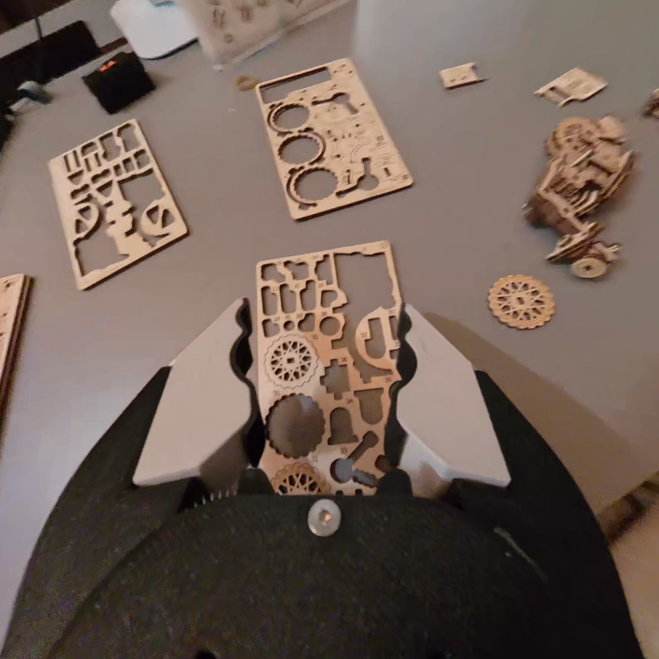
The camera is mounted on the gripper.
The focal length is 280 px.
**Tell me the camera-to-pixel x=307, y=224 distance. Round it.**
0.20 meters.

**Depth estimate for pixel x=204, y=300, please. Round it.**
0.19 meters.

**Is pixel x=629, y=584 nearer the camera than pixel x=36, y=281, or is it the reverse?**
Pixel x=629, y=584.

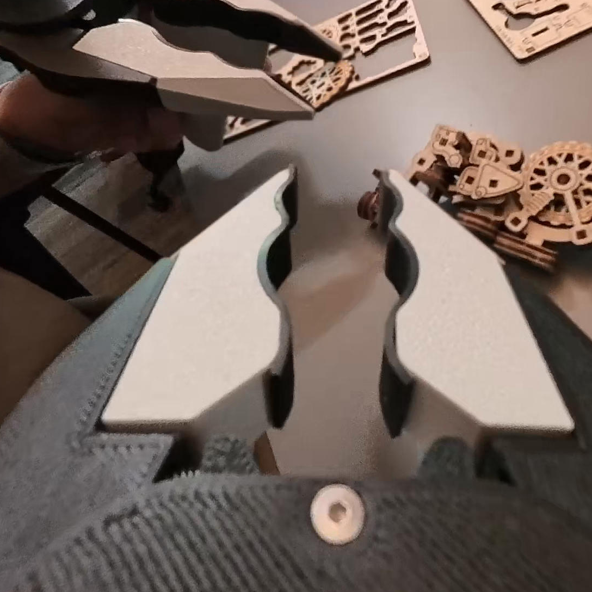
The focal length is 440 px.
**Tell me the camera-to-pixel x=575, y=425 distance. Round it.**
0.06 meters.

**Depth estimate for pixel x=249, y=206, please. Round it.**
0.11 meters.

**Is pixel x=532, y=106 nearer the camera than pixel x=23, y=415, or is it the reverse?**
Pixel x=23, y=415.

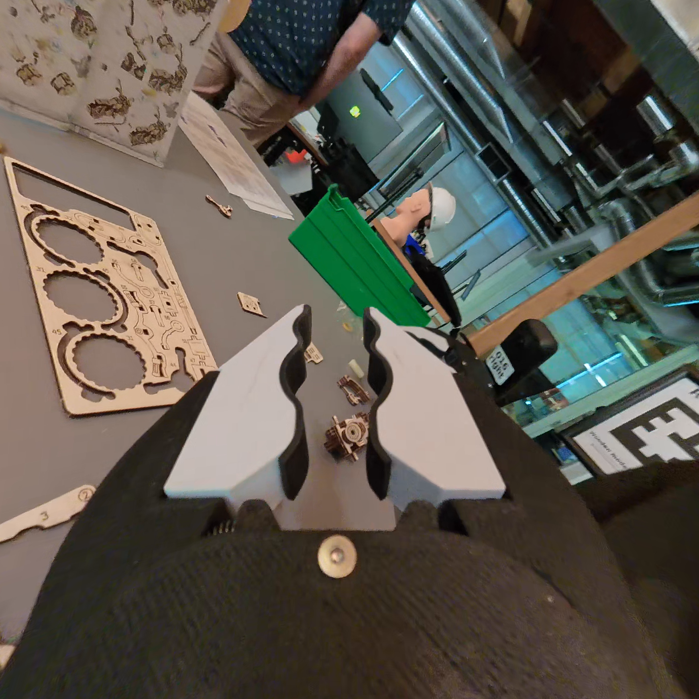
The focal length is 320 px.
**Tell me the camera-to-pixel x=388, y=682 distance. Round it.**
0.04 meters.

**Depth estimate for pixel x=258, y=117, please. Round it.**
0.92 meters.

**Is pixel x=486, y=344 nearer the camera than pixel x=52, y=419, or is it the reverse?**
Pixel x=52, y=419.

